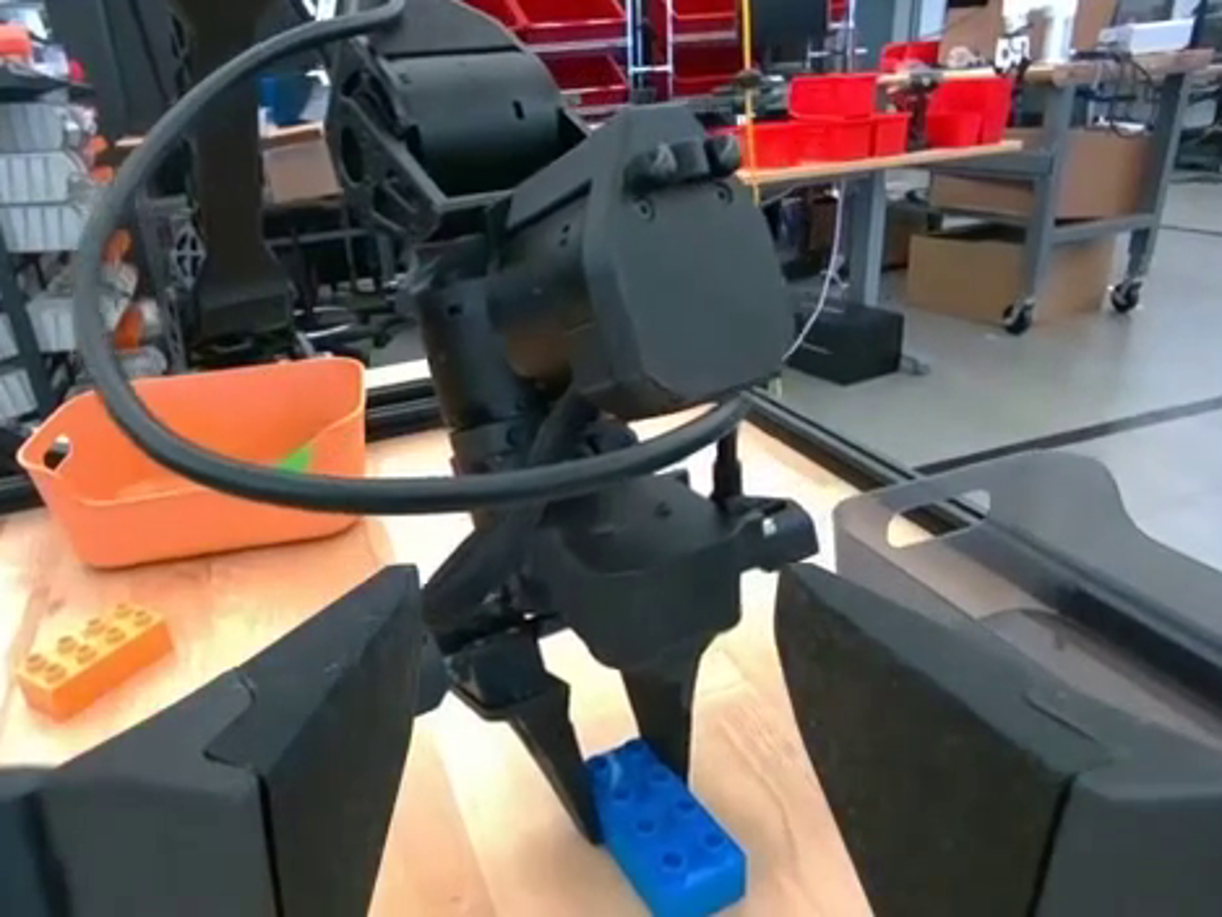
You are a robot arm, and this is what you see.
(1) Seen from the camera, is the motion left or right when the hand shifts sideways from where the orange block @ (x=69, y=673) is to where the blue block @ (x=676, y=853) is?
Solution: Right.
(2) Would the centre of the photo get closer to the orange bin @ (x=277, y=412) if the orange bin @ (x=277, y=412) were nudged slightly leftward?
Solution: No.
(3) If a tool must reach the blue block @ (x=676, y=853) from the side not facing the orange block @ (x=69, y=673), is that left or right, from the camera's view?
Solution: Right.
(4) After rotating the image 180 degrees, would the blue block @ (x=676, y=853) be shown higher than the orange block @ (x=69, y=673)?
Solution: Yes.
